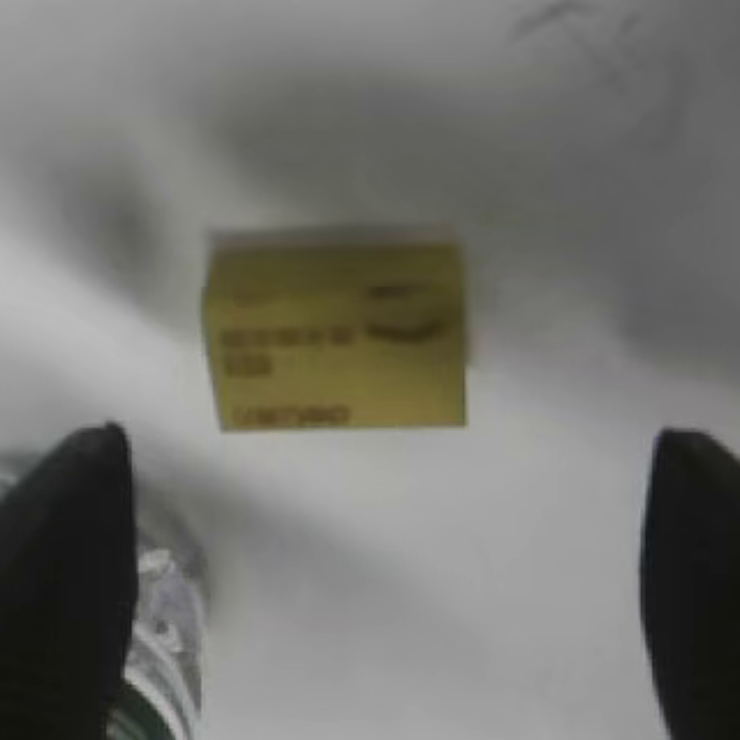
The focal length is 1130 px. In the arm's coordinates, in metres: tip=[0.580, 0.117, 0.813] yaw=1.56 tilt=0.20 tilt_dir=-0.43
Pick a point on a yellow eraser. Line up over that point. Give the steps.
Yellow eraser: at (338, 331)
Spot straight below the gripper: (399, 377)
Error right in the image ≈ -0.008 m
Error up in the image ≈ 0.007 m
Image right, in the arm's axes = (cos(yaw), sin(yaw)) = (cos(1.56), sin(1.56)) = (0.011, 1.000)
Image up, in the arm's axes = (-sin(yaw), cos(yaw)) = (-1.000, 0.011)
Move = error right × image right + error up × image up = -0.008 × (0.011, 1.000) + 0.007 × (-1.000, 0.011) = (-0.007, -0.008) m
Goal = tip + move = (0.580, 0.117) + (-0.007, -0.008) = (0.573, 0.109) m
Distance to move = √((-0.007)² + (-0.008)²) = 0.011 m
Lined up already (within 0.02 m)? 0.011 < 0.02, so yes
